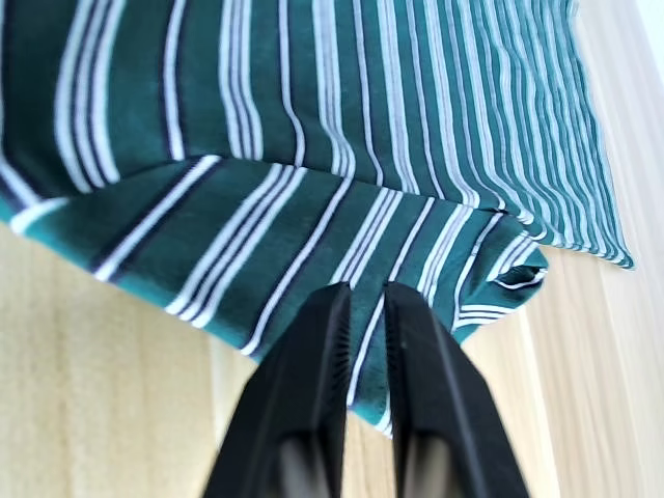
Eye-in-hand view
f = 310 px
Compare the spot at column 221, row 359 with the spot at column 94, row 250: which one is closer to the camera?

The spot at column 94, row 250

Roughly how much farther back than the spot at column 461, row 306 is the spot at column 517, row 166?

7.5 centimetres

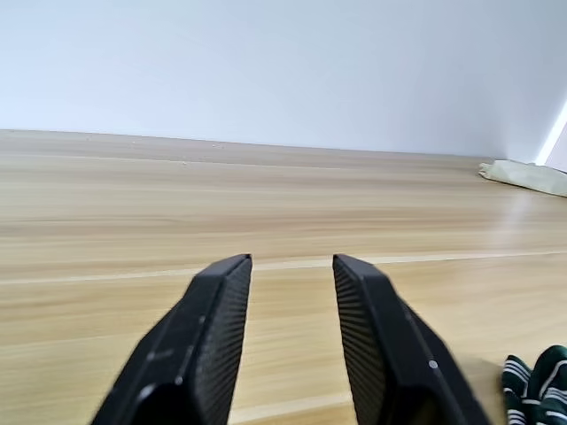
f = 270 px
Compare the spot at column 178, row 214 with the spot at column 509, row 336: which one is closer to the camera?

The spot at column 509, row 336

Roughly how much farther back than the spot at column 177, row 264 is the spot at column 28, row 127?

25.5 centimetres

